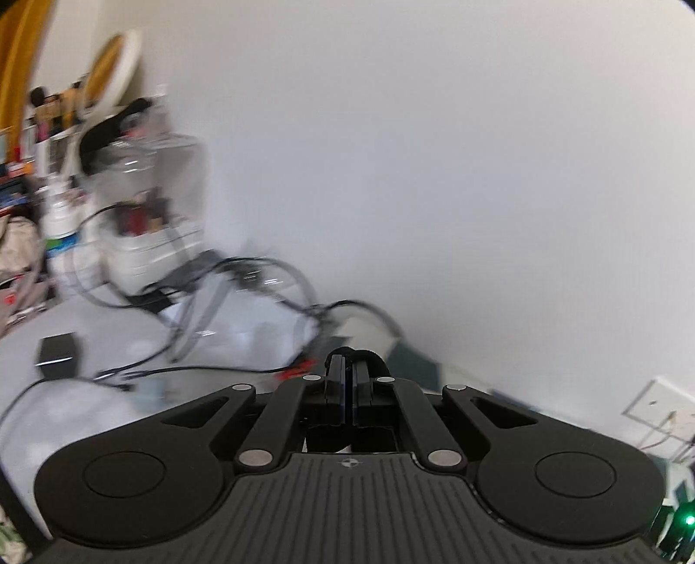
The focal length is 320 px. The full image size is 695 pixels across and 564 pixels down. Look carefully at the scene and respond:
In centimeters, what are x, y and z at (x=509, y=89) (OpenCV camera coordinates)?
(20.7, -25.7, 32.4)

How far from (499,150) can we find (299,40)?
33.6cm

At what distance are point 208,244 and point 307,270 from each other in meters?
0.229

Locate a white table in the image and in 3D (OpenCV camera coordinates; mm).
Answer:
[109, 330], at (-334, 61, 355)

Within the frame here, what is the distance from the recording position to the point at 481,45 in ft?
1.017

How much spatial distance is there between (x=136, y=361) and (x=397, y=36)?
542 millimetres

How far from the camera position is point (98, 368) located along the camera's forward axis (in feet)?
0.959

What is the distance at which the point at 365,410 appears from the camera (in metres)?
0.096

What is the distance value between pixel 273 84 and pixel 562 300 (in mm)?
554

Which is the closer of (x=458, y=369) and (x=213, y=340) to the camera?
(x=213, y=340)

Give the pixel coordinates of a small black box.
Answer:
(57, 354)

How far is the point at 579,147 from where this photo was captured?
1.037ft

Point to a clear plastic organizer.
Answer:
(161, 195)

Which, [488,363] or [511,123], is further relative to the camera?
[488,363]

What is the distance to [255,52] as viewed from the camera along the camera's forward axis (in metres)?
0.410

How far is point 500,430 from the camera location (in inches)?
2.62

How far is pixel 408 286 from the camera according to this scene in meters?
0.493

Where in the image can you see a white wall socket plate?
(656, 404)

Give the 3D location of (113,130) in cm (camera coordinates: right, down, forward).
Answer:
(-39.7, -26.2, 38.6)

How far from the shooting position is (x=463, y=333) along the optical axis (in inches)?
19.30
